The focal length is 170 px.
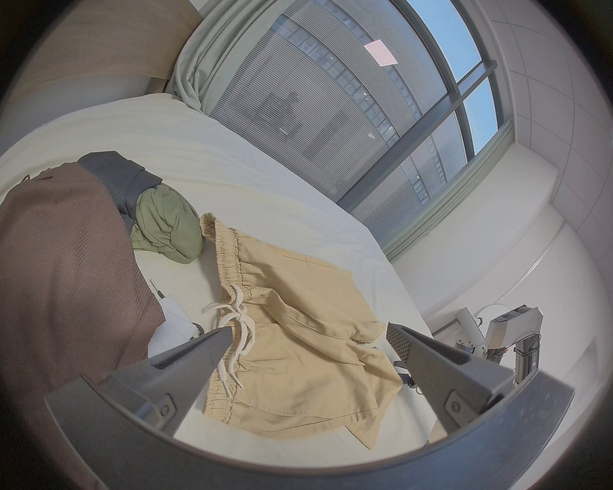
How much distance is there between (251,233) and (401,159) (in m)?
1.43

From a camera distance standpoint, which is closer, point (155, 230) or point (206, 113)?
point (155, 230)

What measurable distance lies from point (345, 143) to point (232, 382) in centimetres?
145.7

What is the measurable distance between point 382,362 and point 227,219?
44.1 centimetres

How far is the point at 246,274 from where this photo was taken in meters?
0.21

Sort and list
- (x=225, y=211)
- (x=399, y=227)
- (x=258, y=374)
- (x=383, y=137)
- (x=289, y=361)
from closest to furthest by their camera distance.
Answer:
(x=258, y=374), (x=289, y=361), (x=225, y=211), (x=383, y=137), (x=399, y=227)

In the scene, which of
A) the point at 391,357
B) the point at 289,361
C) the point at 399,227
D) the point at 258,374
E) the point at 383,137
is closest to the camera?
the point at 258,374

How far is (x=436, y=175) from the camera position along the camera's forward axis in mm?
1433

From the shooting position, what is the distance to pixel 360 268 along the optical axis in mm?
682

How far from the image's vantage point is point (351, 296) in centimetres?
46.6

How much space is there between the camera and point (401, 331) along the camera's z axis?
7.8 cm

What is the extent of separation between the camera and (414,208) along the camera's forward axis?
1.70m

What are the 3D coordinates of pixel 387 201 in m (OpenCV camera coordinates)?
(0.828, -0.441, 1.549)

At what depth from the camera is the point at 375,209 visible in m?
1.58

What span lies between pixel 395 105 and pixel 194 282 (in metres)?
1.65

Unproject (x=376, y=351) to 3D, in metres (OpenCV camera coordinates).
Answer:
(0.143, 0.215, 0.285)

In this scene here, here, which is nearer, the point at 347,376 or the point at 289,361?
the point at 289,361

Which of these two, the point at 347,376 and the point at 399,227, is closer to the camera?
the point at 347,376

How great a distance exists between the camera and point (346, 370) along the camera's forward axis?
253 millimetres

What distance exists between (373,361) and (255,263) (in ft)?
1.00

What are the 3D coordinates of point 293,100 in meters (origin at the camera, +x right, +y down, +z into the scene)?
(-0.078, -0.954, 0.872)

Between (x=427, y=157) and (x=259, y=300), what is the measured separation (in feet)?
6.13

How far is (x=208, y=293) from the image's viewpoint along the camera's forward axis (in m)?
0.20
